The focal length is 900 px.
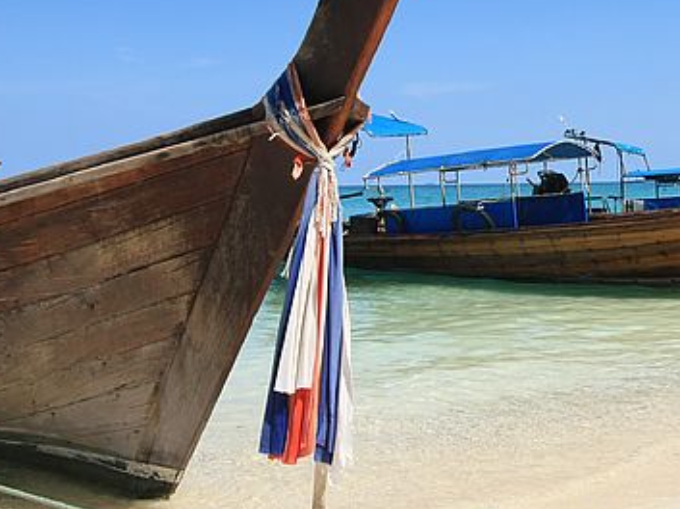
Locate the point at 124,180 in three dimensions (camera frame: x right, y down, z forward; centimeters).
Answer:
(-86, -31, 372)

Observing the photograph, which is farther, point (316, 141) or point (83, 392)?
point (83, 392)

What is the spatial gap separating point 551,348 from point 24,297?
6335 mm

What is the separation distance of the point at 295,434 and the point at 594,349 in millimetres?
6230

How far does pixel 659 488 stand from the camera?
14.2ft

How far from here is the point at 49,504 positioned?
4117mm

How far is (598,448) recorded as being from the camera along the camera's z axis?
17.2ft

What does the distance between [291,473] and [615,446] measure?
1843mm

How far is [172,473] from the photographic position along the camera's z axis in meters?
4.29

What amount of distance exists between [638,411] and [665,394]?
0.64 meters

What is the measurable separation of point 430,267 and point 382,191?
4.85 metres

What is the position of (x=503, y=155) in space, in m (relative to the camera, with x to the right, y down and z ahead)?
(3.07, -1.86, 16.53)

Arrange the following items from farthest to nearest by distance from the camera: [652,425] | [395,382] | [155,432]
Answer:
[395,382] → [652,425] → [155,432]

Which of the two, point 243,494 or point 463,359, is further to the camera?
point 463,359

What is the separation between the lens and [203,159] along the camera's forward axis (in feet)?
11.8

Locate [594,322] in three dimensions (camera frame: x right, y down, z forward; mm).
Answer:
(3082, 807, 10849)

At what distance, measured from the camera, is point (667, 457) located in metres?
4.90

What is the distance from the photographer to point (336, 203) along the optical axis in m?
3.37

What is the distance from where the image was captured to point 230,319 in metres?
3.81

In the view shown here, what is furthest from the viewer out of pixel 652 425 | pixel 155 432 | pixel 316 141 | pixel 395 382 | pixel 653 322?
pixel 653 322

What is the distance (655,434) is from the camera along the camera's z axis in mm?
5459

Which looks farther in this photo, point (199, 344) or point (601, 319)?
point (601, 319)

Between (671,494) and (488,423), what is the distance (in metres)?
2.04
